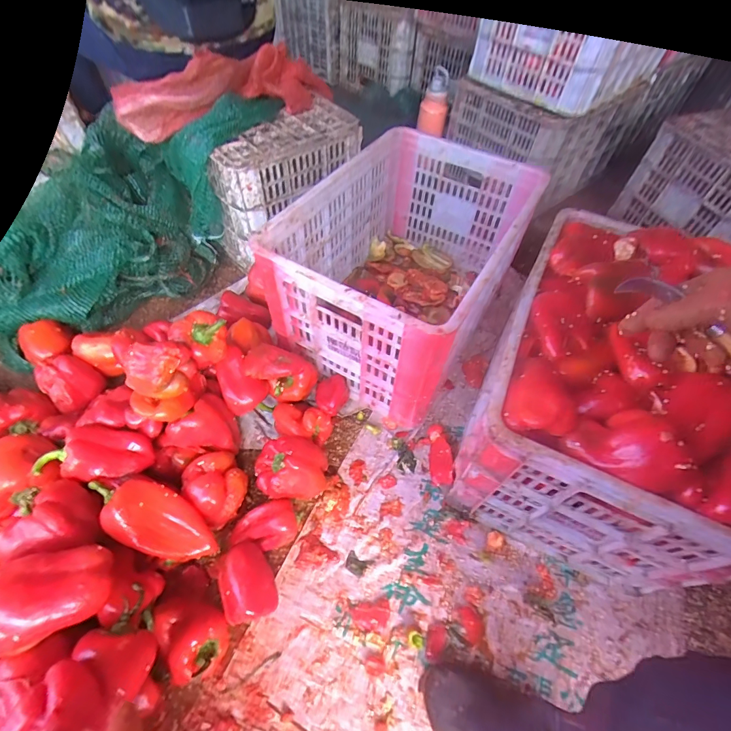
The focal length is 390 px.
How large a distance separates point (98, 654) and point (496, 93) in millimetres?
1259

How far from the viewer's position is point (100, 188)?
830mm

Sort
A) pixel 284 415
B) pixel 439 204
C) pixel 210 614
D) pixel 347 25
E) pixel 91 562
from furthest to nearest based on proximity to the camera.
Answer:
pixel 347 25 > pixel 439 204 > pixel 284 415 > pixel 210 614 > pixel 91 562

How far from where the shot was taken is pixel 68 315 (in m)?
0.757

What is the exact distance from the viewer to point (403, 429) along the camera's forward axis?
74.5 cm

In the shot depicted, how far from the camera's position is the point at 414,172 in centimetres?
89.5

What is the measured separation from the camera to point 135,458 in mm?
576

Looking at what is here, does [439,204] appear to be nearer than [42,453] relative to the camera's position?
No

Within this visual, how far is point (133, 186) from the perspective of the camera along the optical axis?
35.23 inches

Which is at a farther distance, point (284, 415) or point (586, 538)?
point (284, 415)

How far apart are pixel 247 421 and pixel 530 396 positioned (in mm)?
500

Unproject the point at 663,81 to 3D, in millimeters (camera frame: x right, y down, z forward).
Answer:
(1027, -978, 1330)

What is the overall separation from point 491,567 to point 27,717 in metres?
0.576

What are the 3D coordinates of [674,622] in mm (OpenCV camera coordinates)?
(468, 389, 585)

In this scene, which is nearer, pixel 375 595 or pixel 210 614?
pixel 210 614

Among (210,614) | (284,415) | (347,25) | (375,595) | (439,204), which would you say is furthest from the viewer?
(347,25)

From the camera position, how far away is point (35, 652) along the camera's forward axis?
424 mm

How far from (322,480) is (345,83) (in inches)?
59.84

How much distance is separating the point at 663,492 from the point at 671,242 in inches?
16.57

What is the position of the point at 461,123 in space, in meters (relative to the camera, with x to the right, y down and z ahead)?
(0.271, -0.683, 1.092)

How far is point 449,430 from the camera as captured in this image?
753 mm

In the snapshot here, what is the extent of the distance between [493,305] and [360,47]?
1105 millimetres

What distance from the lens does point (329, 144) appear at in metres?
0.821
